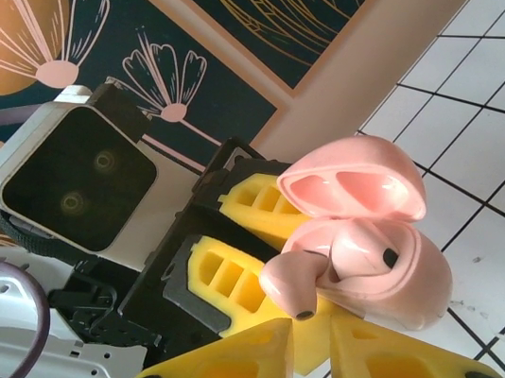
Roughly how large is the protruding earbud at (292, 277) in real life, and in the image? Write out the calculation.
Actual span ≈ 1.5 cm
Opposite edges: (282, 309), (301, 250)
Span in the image = √((301 - 282)² + (309 - 250)²) = 62 px
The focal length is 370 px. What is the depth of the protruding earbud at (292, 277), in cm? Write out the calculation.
Distance from the camera = focal length × actual span / span in the image = 370 × 1.5 / 62 = 9.0 cm
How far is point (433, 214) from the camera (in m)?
0.41
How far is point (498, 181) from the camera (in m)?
0.37
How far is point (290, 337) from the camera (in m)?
0.08
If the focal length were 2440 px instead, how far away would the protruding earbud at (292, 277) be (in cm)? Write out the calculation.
Distance from the camera = focal length × actual span / span in the image = 2440 × 1.5 / 62 = 59.0 cm
